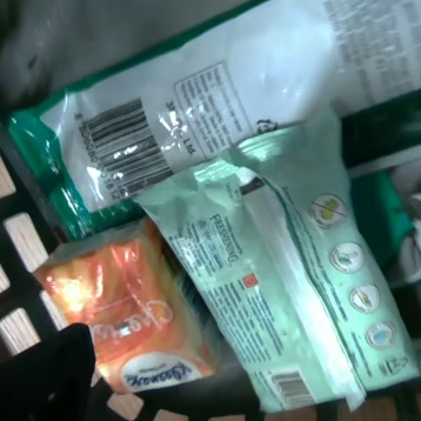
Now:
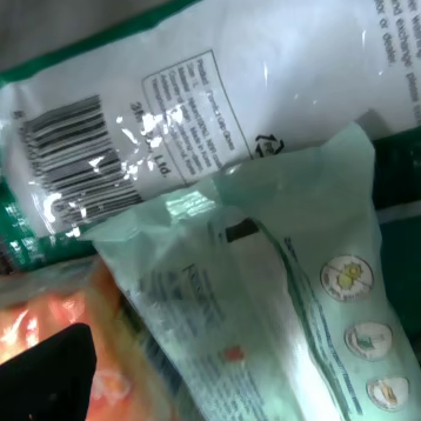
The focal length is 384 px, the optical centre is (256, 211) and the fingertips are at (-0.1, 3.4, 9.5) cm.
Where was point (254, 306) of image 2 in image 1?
[263, 241]
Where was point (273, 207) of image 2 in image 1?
[273, 167]
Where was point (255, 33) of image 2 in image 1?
[253, 48]
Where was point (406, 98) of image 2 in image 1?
[360, 87]
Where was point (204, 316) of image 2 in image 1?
[227, 252]
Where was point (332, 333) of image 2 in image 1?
[320, 256]
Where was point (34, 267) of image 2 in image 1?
[86, 237]
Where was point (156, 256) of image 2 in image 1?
[189, 212]
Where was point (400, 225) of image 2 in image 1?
[364, 179]
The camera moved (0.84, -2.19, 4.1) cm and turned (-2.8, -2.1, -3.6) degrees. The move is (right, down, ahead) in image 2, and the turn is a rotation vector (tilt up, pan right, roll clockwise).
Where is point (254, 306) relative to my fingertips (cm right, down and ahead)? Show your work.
Match in image 1: (263, 241)
Lens distortion: small
With the camera's turn undone = (263, 241) rotated by (2.8, 2.1, 3.6) degrees = (276, 223)
Shift in y = 223 − 306 = -83 px
Pixels from centre = 223 − 211 = 12 px
Depth = (focal length × move down − pixels from centre × move ahead) ÷ shift = (384 × (-2.19) − 12 × 4.1) ÷ (-83) = (-840.96 − 49.2) ÷ (-83) = -890.16 ÷ (-83) = 10.7 cm
Right of the camera = (x − centre x) × depth ÷ focal length = (254 − 256) × 10.7 ÷ 384 = -0.1 cm
Down from the camera = (y − centre y) × depth ÷ focal length = (306 − 211) × 10.7 ÷ 384 = 2.6 cm
Offset = (right, down, depth) − fingertips = (-0.1, 2.6, 10.7) − (-0.1, 3.4, 9.5) = (0.0, -0.8, 1.2) cm
Between the fingers? maybe
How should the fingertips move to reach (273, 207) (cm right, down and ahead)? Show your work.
Match in image 1: (273, 167)
Lens distortion: small
With the camera's turn undone = (273, 167) rotated by (2.8, 2.1, 3.6) degrees = (291, 149)
Shift in y = 149 − 207 = -58 px
Pixels from centre = 149 − 211 = -62 px
Depth = (focal length × move down − pixels from centre × move ahead) ÷ shift = (384 × (-2.19) − (-62) × 4.1) ÷ (-58) = (-840.96 − (-254.2)) ÷ (-58) = -586.76 ÷ (-58) = 10.1 cm
Right of the camera = (x − centre x) × depth ÷ focal length = (273 − 256) × 10.1 ÷ 384 = 0.4 cm
Down from the camera = (y − centre y) × depth ÷ focal length = (207 − 211) × 10.1 ÷ 384 = -0.1 cm
Offset = (right, down, depth) − fingertips = (0.4, -0.1, 10.1) − (-0.1, 3.4, 9.5) = (0.5, -3.5, 0.6) cm
Between the fingers? no
